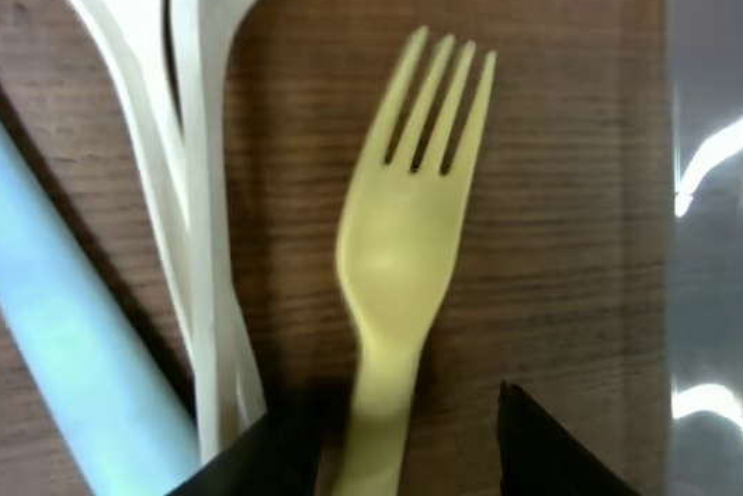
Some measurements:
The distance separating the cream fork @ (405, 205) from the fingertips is 0.042 meters.
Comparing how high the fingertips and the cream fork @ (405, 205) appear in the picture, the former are lower.
